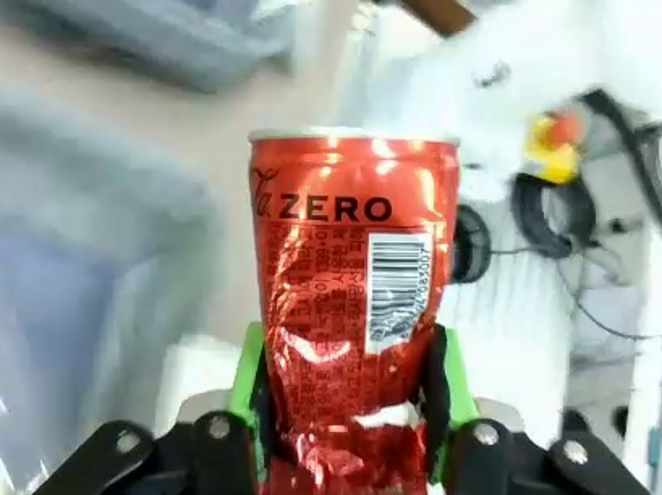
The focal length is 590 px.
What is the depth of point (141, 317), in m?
0.345
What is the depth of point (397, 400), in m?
0.132
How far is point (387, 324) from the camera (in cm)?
12.7
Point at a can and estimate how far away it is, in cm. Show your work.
Location: (355, 204)
Opposite edges: (259, 279), (447, 279)
Span in pixels = 447 - 259 = 188 px
Actual span ≈ 4.2 cm
Distance from the camera = focal length * actual span / span in pixels = 590 * 4.2 / 188 = 13.2 cm
